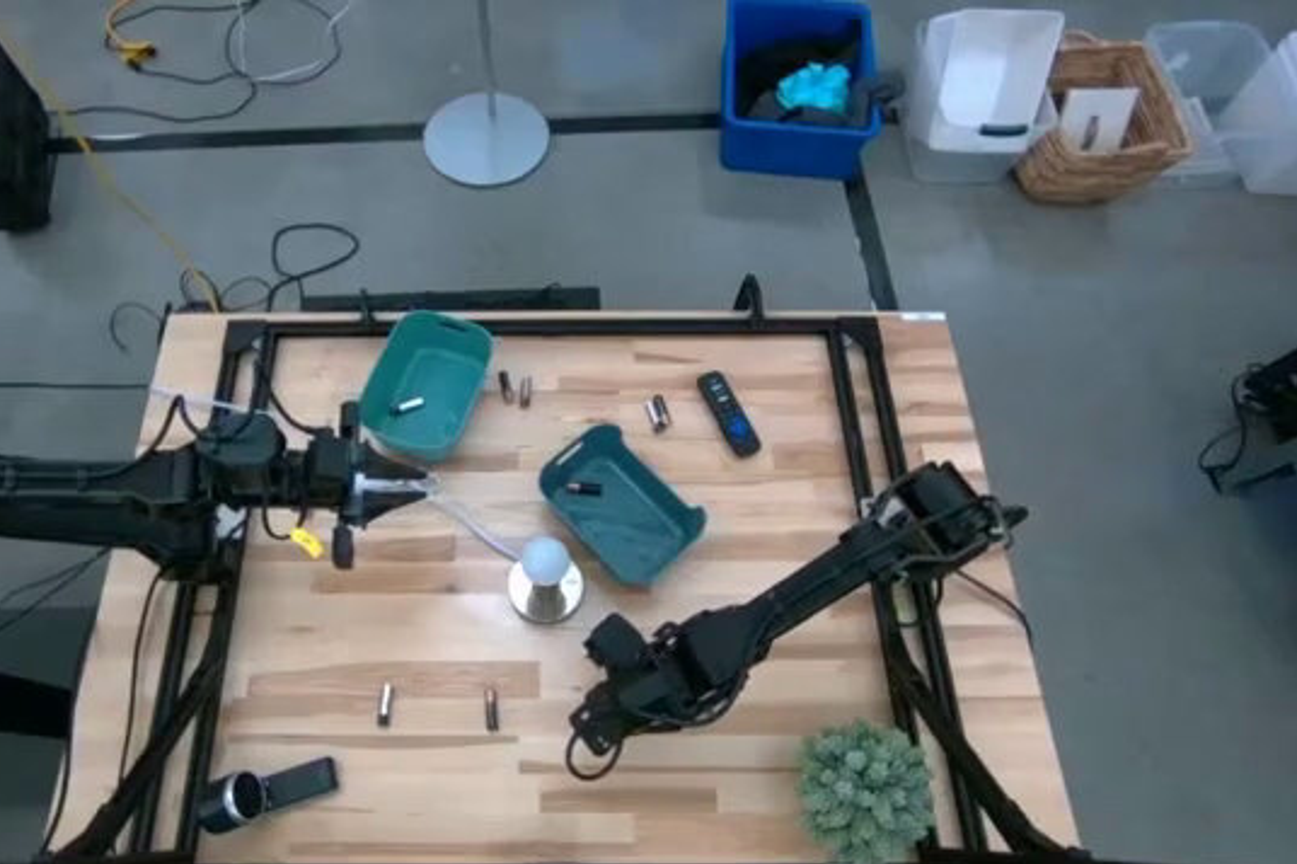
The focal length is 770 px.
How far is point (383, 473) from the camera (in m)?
0.862
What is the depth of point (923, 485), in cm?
67.7
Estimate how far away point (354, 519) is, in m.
0.821
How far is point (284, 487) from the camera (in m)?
0.808
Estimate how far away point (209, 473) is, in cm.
78.0
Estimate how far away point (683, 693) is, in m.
0.750
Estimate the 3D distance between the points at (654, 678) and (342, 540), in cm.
34.2
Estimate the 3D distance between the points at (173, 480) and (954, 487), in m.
0.744
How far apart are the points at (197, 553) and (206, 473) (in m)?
0.171
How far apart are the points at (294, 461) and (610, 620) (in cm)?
39.4
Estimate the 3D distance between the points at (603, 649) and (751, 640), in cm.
19.9
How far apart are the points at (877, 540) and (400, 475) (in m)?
0.492
